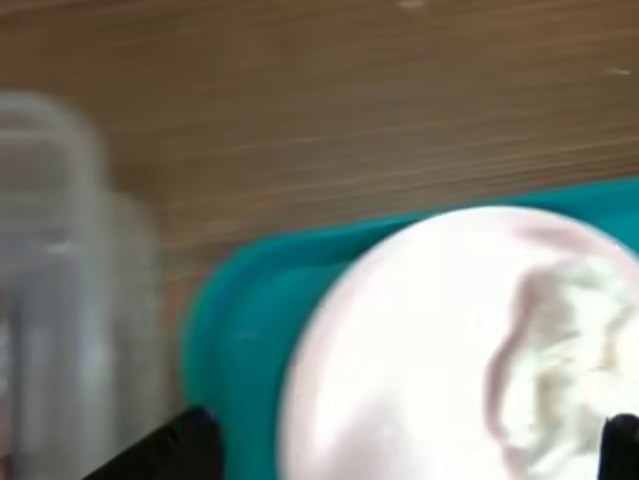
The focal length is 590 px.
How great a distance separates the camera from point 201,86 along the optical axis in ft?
0.974

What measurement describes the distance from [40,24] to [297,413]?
0.732 ft

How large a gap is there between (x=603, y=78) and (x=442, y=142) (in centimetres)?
10.0

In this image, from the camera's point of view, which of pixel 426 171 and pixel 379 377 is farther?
pixel 426 171

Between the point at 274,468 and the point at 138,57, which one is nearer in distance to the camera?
the point at 274,468

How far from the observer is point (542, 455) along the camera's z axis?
248mm

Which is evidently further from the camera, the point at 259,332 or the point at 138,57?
the point at 138,57

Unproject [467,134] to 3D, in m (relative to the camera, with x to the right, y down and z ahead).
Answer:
(0.075, -0.053, 0.290)

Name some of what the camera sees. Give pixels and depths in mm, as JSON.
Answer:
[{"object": "round white plate", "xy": [375, 428], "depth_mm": 253}, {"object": "crumpled white paper", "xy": [569, 354], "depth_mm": 251}]

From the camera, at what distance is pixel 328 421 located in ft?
0.831

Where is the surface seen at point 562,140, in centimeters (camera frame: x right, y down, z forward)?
(12.5, -5.2, 28.8)

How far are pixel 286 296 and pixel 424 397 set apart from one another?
0.076m

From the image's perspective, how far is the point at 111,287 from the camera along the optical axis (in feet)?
0.881

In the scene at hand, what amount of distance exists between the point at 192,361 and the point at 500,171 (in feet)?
0.549

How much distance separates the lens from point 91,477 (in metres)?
0.074

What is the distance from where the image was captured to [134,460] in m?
0.077

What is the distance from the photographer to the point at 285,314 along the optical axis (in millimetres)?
268

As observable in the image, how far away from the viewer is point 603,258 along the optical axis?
25.8 cm
